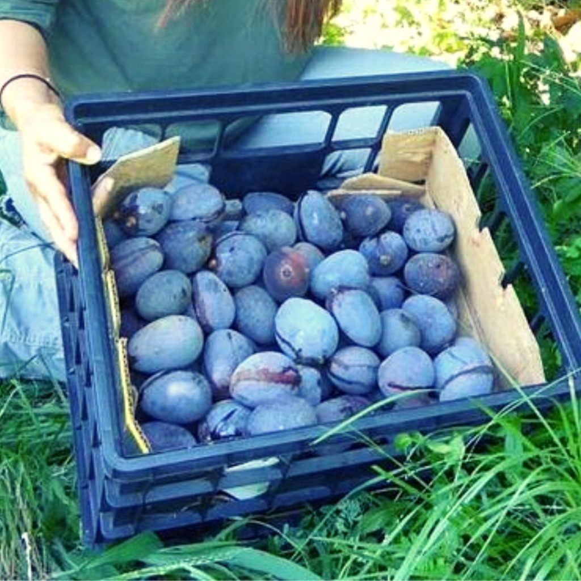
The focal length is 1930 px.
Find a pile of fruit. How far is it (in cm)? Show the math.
Position in the image: (285, 310)
Opposite edges: (122, 304), (453, 315)
Apparent size = √((453 - 122)² + (315 - 304)²) = 331 px
Physical size ≈ 30.7 cm
Distance = focal length × physical size / apparent size = 1930 × 30.7 / 331 = 179.0 cm
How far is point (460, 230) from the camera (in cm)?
189.2
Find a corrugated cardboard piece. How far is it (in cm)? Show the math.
Position in the image: (468, 249)
Opposite edges: (403, 134), (533, 383)
Apparent size = √((533 - 403)² + (383 - 134)²) = 281 px
Physical size ≈ 27.3 cm
Distance = focal length × physical size / apparent size = 1930 × 27.3 / 281 = 187.5 cm
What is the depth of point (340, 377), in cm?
176.5
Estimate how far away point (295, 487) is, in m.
1.703
